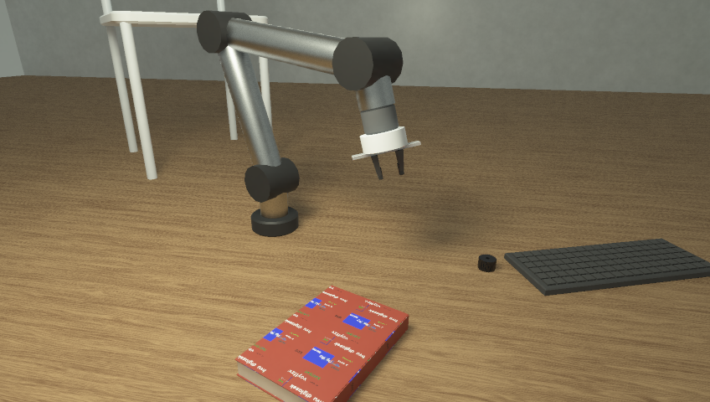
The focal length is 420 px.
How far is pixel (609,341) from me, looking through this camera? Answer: 59.6 cm.
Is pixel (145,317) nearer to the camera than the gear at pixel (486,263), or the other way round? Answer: Pixel (145,317).
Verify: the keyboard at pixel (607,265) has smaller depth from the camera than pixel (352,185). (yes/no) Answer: Yes.
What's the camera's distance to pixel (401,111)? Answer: 245.7 cm.
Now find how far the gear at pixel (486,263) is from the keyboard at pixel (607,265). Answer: 21.9 cm.
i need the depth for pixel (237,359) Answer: 52.1 cm.
